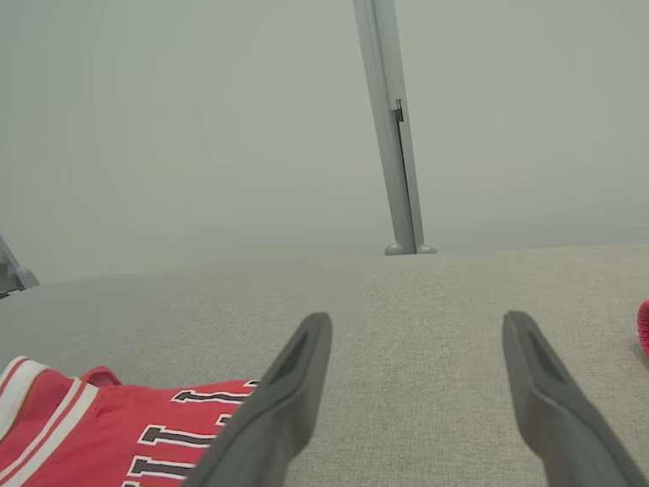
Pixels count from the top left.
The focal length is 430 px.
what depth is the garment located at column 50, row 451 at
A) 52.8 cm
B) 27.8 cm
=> B
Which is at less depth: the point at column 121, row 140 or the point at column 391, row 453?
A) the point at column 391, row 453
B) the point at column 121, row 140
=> A
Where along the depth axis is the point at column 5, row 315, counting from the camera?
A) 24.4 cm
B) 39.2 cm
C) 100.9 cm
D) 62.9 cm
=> D
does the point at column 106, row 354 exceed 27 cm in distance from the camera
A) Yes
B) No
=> A
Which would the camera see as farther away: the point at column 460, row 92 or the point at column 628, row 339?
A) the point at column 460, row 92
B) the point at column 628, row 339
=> A
